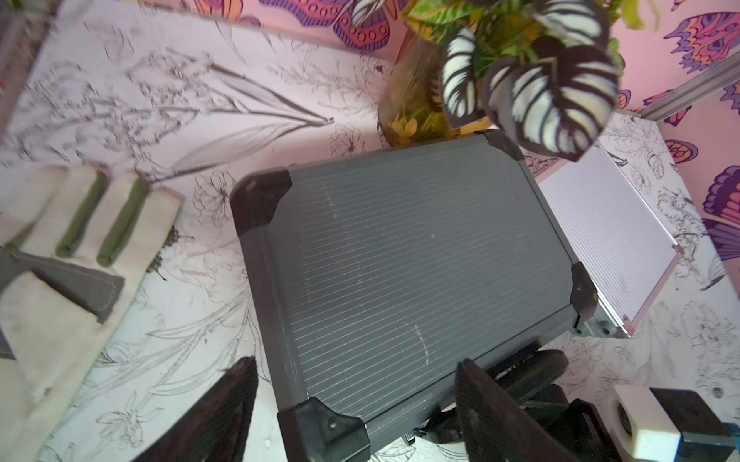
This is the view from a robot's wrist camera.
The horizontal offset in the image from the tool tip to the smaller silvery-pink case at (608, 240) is 346 millimeters right.
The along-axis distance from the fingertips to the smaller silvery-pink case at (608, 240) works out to 248 millimeters.
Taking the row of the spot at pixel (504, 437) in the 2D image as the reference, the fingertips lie above it.
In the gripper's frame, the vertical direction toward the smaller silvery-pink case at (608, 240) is down.
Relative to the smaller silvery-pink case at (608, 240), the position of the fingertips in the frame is lower.
